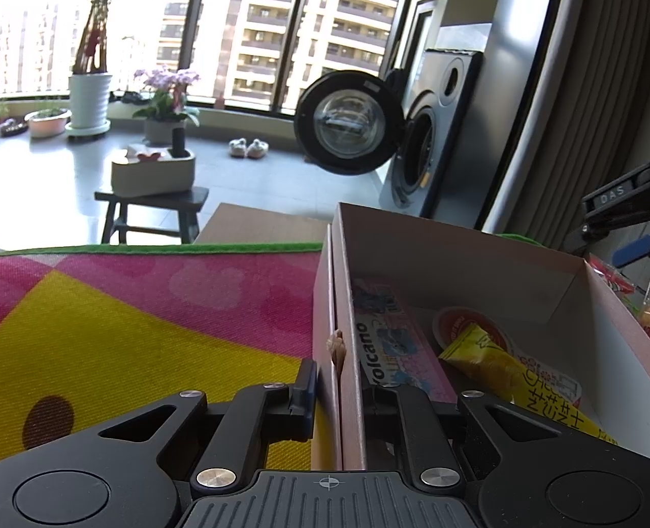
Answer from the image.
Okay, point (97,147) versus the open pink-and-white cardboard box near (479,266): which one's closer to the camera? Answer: The open pink-and-white cardboard box near (479,266).
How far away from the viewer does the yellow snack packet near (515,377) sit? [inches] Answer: About 6.8 in.
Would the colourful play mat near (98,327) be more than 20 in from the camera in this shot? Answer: Nope.
